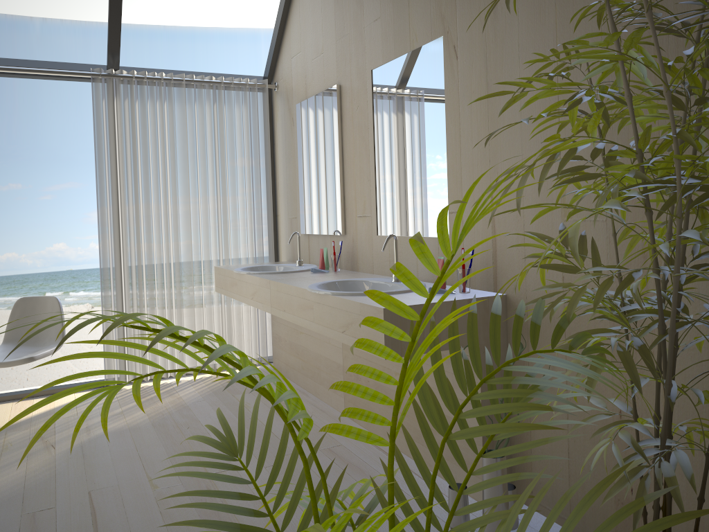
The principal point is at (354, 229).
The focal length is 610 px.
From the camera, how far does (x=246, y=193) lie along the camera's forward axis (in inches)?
174

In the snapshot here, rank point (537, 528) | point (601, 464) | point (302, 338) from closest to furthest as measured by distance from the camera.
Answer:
point (601, 464)
point (537, 528)
point (302, 338)

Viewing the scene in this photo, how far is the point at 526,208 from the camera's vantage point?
3.84ft

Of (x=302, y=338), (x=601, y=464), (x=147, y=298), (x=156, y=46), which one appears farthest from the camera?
(x=156, y=46)

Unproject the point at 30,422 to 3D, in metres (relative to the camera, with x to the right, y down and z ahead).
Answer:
(-1.81, 1.08, 3.42)

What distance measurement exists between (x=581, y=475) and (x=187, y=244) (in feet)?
9.87

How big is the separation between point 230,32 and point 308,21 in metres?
11.1

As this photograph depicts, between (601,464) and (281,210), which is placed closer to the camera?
(601,464)

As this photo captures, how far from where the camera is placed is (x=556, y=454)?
211 centimetres

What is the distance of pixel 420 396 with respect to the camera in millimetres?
850

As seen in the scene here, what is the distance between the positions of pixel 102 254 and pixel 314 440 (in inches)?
77.6

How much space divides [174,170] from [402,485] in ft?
8.72

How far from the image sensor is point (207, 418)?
3379 mm

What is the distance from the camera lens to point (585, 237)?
1.29 m

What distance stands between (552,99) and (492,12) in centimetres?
48

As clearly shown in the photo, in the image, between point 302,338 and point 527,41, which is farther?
point 302,338

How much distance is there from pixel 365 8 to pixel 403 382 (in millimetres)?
2855

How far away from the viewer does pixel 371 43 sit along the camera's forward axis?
318 cm

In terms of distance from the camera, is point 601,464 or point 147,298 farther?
point 147,298

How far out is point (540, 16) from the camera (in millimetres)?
2096

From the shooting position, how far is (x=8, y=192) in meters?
12.8

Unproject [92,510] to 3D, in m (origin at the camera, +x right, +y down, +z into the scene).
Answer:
(-1.00, 1.08, 2.34)

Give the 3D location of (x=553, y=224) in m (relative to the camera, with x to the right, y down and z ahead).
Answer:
(0.68, -0.02, 2.08)
